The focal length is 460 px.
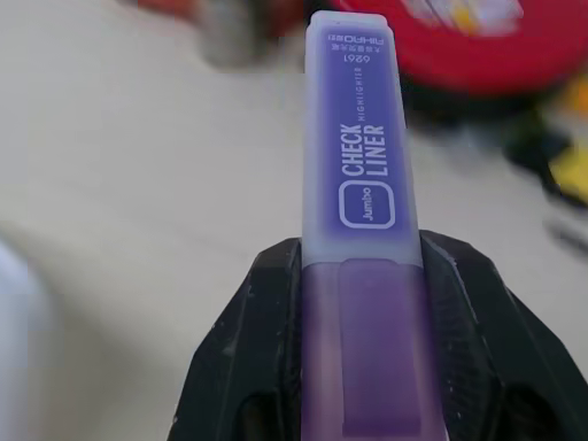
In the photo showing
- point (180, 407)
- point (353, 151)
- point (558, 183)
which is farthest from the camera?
point (558, 183)

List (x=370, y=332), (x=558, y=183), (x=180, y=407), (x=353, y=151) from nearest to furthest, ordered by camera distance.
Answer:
(x=180, y=407) < (x=370, y=332) < (x=353, y=151) < (x=558, y=183)

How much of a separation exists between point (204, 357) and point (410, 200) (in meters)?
0.056

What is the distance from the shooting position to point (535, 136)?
384mm

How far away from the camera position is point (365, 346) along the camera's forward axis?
0.259ft

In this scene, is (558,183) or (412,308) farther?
(558,183)

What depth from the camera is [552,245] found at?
0.308 metres

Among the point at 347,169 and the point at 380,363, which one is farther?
the point at 347,169

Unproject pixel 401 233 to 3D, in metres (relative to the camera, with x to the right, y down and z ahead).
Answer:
(0.022, 0.003, 0.092)

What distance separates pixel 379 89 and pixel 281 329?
0.236 ft

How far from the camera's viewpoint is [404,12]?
35.8 cm

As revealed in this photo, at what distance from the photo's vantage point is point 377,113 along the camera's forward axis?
0.109 m

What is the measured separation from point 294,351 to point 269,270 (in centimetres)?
1.7

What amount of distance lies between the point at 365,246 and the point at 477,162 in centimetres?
32.2

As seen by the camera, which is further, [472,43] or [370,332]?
[472,43]

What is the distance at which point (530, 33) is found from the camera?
352 millimetres

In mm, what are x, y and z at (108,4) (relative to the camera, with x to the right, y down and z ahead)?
(-223, -261, 540)

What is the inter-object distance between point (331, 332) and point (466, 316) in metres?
0.024

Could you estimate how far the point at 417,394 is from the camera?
3.01 inches

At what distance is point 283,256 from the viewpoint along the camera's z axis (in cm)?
8.6

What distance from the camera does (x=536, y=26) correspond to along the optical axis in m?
0.356

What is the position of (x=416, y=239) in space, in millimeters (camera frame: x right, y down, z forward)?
(25, 4, 92)

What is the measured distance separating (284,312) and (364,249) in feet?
0.085
